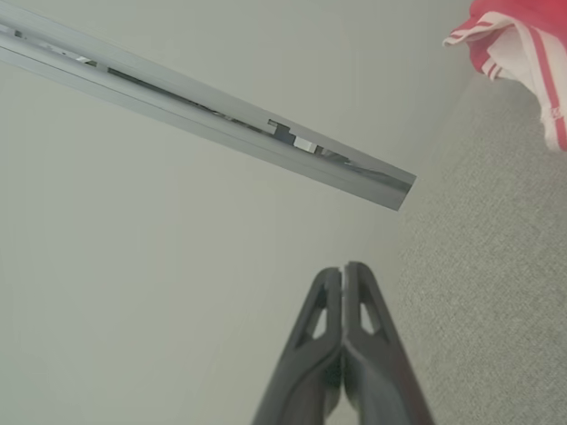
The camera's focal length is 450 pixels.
[INFO] camera distance point (x=164, y=12) minus point (x=442, y=350): 39.2 centimeters
[INFO] camera distance point (x=532, y=181) minus point (x=544, y=358): 5.5 centimeters
[INFO] camera distance point (x=484, y=353) minus point (x=552, y=412): 5.0 centimeters
[INFO] point (x=552, y=273) depth value: 19.4 centimeters
